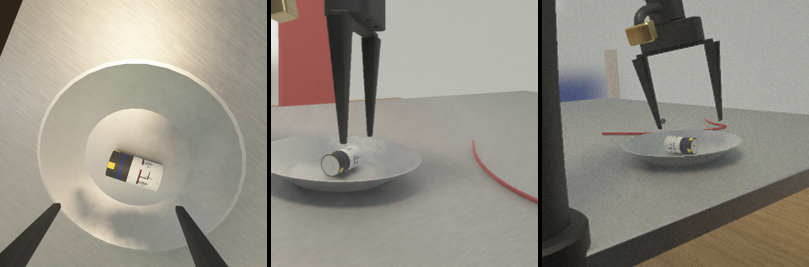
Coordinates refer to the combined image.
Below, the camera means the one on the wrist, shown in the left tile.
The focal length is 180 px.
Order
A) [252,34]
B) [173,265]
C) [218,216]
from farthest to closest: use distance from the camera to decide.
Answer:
[173,265] → [218,216] → [252,34]

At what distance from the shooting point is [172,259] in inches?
8.55

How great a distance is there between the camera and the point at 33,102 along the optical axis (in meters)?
0.185

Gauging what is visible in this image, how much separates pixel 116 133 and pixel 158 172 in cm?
5.6

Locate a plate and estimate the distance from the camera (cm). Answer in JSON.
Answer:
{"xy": [148, 129], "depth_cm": 17.2}

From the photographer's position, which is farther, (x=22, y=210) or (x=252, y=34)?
(x=22, y=210)

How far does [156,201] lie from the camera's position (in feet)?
0.633

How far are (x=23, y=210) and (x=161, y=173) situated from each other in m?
0.194

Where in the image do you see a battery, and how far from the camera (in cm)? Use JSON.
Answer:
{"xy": [134, 170], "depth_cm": 15.9}

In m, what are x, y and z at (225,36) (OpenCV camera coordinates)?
(0.075, -0.079, 0.147)

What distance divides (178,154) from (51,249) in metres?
0.220

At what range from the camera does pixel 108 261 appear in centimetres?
23.2

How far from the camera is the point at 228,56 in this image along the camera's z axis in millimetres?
150

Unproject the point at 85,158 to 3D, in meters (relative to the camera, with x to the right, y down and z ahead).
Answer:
(-0.052, 0.027, 0.190)

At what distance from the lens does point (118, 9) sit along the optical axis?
151 mm

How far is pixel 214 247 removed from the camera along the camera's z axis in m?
0.204

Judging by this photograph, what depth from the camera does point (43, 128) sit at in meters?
0.164

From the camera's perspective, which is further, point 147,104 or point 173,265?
point 173,265

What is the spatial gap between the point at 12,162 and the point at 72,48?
153mm
